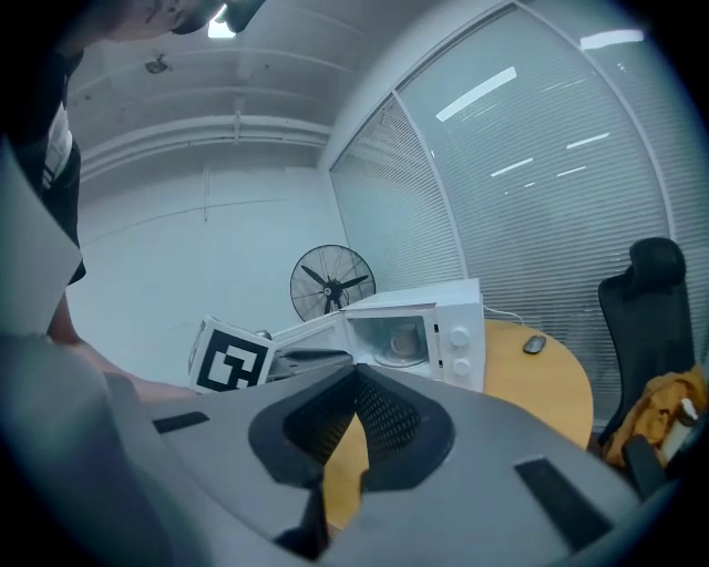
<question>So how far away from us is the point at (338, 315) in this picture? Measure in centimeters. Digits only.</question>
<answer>57.4</answer>
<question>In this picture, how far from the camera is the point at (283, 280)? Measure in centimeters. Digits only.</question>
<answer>156.0</answer>
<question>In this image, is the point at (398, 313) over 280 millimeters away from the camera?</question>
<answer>yes</answer>
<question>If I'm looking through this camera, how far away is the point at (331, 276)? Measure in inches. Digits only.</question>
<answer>56.4</answer>
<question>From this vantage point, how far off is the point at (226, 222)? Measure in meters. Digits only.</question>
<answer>1.345</answer>
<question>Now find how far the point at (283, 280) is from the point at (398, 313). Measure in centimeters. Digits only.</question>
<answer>138.6</answer>
